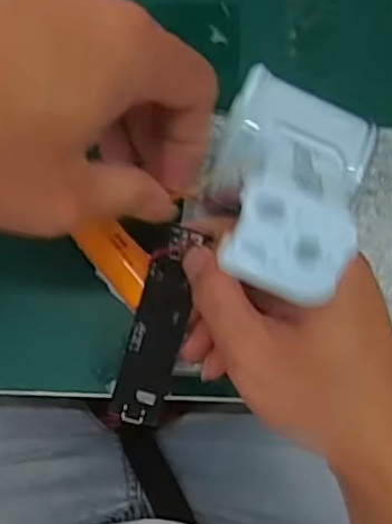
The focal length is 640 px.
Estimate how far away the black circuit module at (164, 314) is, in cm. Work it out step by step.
Edges: (185, 228), (131, 426)
Physical size ≈ 9.2 cm
Size in the image = √((185 − 131)² + (426 − 228)²) = 205 px
Depth = focal length × physical size / size in the image = 640 × 9.2 / 205 = 28.7 cm
